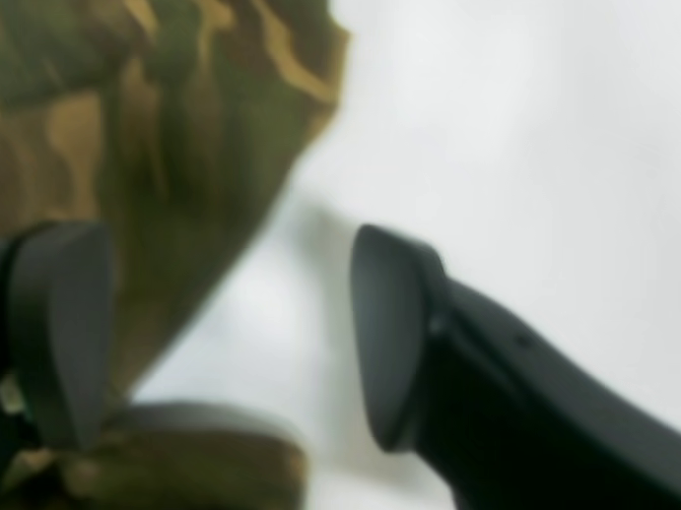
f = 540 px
- Given the surface at (241, 68) and the surface at (441, 313), return the one closer to the camera.
A. the surface at (441, 313) B. the surface at (241, 68)
- A.
- How far away from the viewer does the crumpled camouflage cloth T-shirt at (69, 159) sit?
A. 16 centimetres B. 9 centimetres
- A.
- Tell me the distance between the camera and the surface at (646, 359).
A. 14 centimetres B. 7 centimetres
- A.
- Distance, the crumpled camouflage cloth T-shirt at (69, 159) to the surface at (646, 359)?
A. 28 centimetres B. 49 centimetres C. 17 centimetres
- C.
- What's the z-distance of the surface at (545, 482) from the camera?
A. 2 centimetres B. 13 centimetres C. 4 centimetres D. 7 centimetres
- D.
- What's the as-the-crow-flies distance from the surface at (186, 161) to the surface at (545, 482)?
A. 5 centimetres B. 13 centimetres C. 21 centimetres D. 8 centimetres
- B.
- Compute the depth of the surface at (186, 161) in camera coordinates.
A. 8 centimetres B. 30 centimetres C. 16 centimetres D. 4 centimetres
- C.
- does the camera sit more than 26 centimetres from the surface at (357, 373)
A. Yes B. No
- B.
